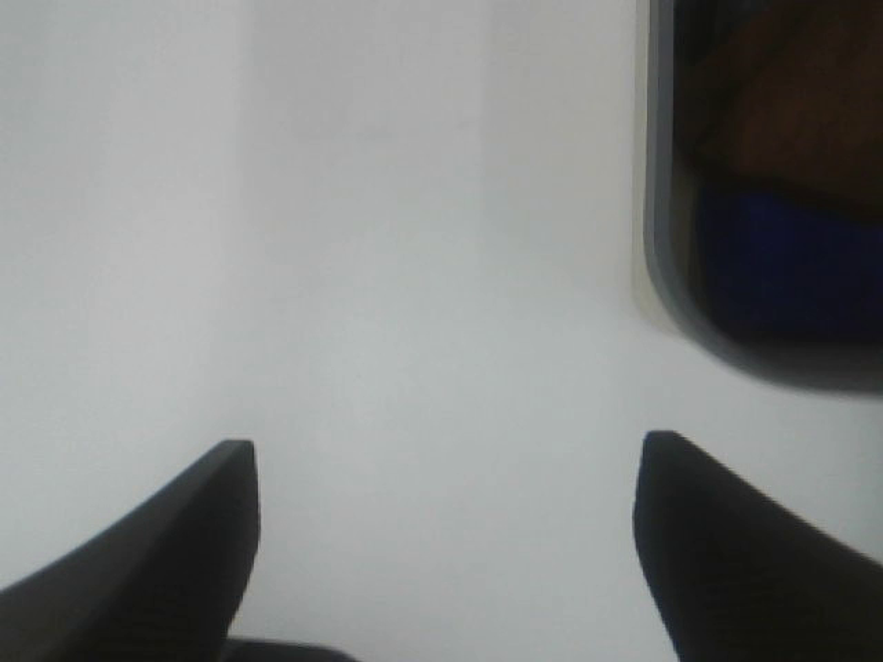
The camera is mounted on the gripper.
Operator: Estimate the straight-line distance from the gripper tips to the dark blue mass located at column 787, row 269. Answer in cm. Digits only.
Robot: 31.2
